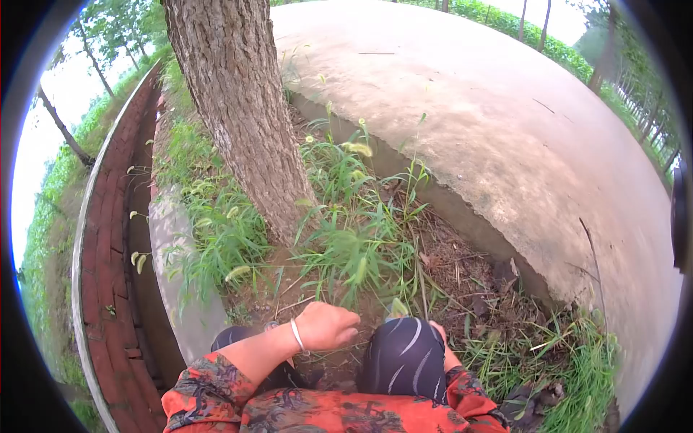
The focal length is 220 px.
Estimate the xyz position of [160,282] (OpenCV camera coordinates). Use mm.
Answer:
(-953, 319, 768)

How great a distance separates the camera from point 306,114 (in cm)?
108.4

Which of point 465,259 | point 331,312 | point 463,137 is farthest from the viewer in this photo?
point 463,137

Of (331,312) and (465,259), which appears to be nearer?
(331,312)

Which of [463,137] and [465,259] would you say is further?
[463,137]

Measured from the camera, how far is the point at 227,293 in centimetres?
77.2

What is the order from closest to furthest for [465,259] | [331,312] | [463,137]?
[331,312]
[465,259]
[463,137]

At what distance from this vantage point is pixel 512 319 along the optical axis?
1.652 ft

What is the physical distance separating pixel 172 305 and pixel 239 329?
2.471 feet

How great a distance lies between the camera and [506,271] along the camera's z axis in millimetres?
579

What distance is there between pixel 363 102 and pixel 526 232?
2.880 ft

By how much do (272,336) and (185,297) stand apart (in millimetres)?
518

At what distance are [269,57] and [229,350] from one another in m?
0.46

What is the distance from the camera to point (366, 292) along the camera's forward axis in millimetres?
708

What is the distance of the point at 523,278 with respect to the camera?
54.2cm

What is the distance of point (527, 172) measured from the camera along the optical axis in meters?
0.71

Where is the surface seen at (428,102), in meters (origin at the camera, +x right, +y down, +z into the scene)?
(0.389, -0.583, 0.962)

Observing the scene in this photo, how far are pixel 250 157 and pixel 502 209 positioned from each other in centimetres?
73.7

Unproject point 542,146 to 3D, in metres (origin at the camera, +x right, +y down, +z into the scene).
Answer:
(1.033, -0.387, 0.824)

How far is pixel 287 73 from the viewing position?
1039 mm

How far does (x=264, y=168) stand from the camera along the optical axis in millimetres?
400

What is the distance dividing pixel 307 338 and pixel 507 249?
631 mm

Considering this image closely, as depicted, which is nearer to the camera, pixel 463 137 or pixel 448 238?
pixel 448 238
